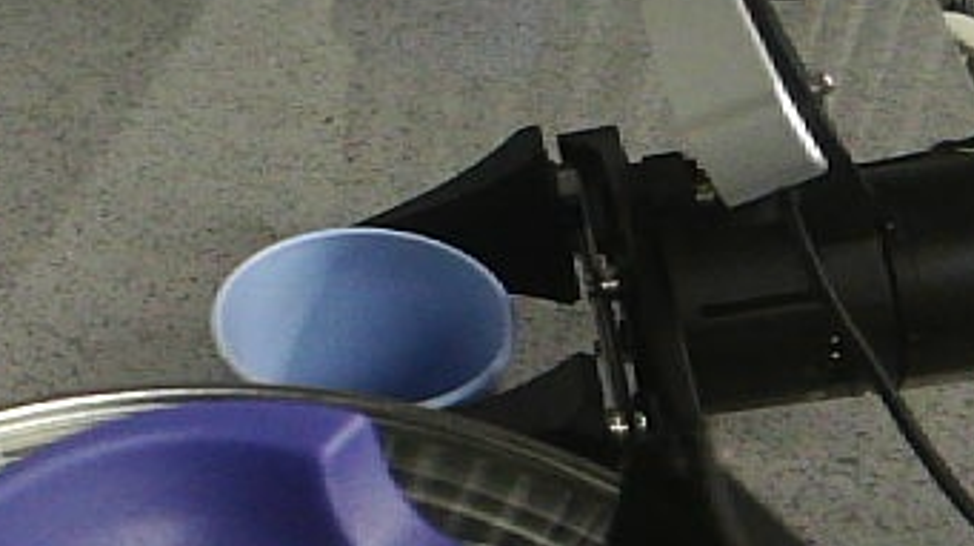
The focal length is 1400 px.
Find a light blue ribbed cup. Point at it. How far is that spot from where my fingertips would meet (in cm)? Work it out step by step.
Where the fingertips would meet: pixel (276, 526), depth ≈ 11.6 cm
Light blue ribbed cup: pixel (358, 310), depth ≈ 42.3 cm
Ahead = object depth - fingertip depth = 42.3 - 11.6 = 30.7 cm
Right of the fingertips ≈ 2.4 cm
Down from the fingertips ≈ 2.3 cm
Straight-line distance = √(ahead² + right² + down²) = √(30.7² + 2.4² + 2.3²) = 30.9 cm
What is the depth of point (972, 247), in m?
0.344
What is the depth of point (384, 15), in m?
0.804
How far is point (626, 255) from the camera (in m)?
0.375
